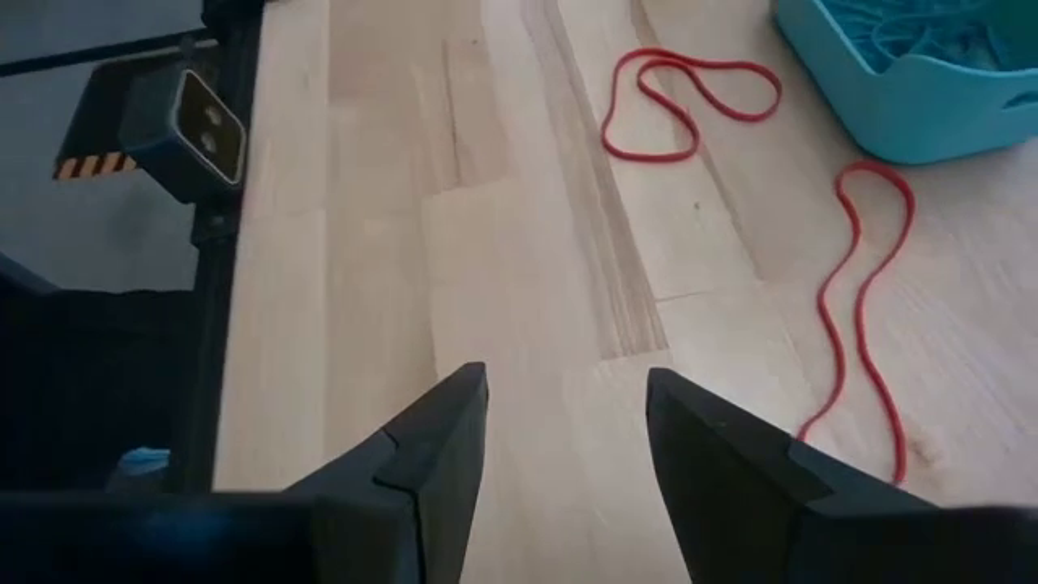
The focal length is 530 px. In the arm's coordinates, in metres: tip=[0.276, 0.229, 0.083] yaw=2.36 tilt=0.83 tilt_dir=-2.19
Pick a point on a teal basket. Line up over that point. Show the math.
Teal basket: pixel (928, 111)
Going straight down, the gripper lands at: (592, 460)
Offset right in the picture ≈ 0.139 m
Offset up in the picture ≈ 0.124 m
Picture right, in the arm's axes = (cos(yaw), sin(yaw)) = (cos(2.36), sin(2.36)) = (-0.710, 0.704)
Picture up, in the arm's axes = (-sin(yaw), cos(yaw)) = (-0.704, -0.710)
Move = offset right × picture right + offset up × picture up = 0.139 × (-0.710, 0.704) + 0.124 × (-0.704, -0.710) = (-0.186, 0.010) m
Target = tip + move = (0.276, 0.229) + (-0.186, 0.010) = (0.090, 0.239) m
Distance to move = √((-0.186)² + 0.010²) = 0.186 m
Already lined up (within 0.02 m)? 0.186 ≥ 0.02, so no
